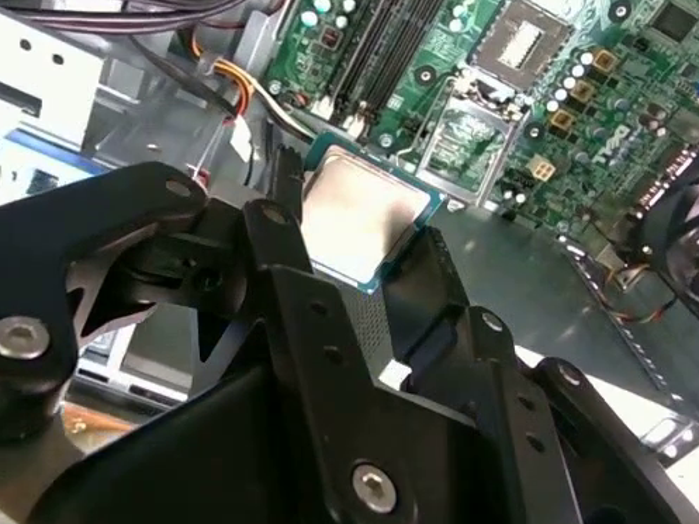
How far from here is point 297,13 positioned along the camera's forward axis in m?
0.294

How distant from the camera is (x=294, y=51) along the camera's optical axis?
30.5cm

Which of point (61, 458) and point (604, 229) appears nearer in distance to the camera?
point (61, 458)

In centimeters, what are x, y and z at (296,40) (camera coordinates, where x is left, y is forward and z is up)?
(2.9, 30.2, 12.2)

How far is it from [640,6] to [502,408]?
0.294 metres

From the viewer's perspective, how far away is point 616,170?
353 millimetres

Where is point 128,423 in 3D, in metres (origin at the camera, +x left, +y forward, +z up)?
(0.095, 0.234, -0.070)

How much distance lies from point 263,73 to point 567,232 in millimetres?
220

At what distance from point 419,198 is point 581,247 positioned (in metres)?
0.288

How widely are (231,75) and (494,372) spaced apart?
240 millimetres

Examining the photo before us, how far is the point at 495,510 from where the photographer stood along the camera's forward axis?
75mm

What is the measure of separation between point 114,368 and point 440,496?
18.8 cm

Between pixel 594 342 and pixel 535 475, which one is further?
pixel 594 342

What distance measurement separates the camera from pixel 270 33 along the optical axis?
305mm

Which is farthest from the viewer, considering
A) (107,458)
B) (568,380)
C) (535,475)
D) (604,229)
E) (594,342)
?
(604,229)

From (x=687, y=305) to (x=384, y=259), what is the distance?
0.602ft

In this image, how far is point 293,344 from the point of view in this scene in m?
0.077

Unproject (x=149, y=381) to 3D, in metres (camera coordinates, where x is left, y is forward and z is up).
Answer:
(0.085, 0.232, -0.051)

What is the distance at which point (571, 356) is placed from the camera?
25.6cm

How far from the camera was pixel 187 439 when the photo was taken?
0.065 m

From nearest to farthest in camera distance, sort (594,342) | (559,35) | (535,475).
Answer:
(535,475) → (594,342) → (559,35)

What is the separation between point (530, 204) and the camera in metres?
0.364
